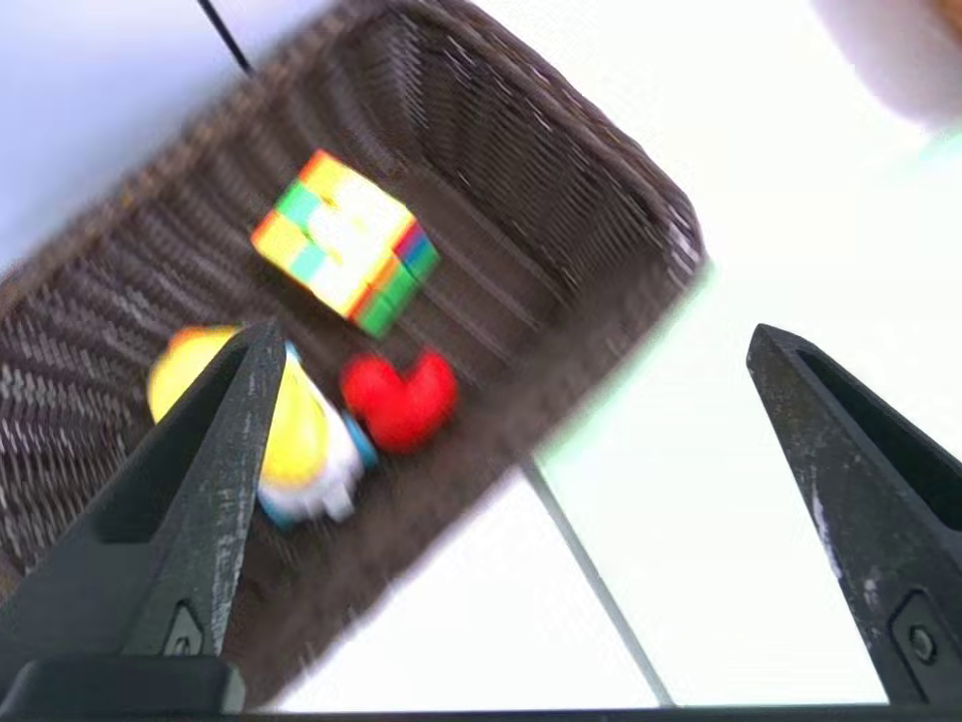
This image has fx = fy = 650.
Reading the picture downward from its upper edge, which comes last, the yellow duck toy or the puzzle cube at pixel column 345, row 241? the yellow duck toy
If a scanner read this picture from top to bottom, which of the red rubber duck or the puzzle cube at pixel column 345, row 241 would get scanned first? the puzzle cube
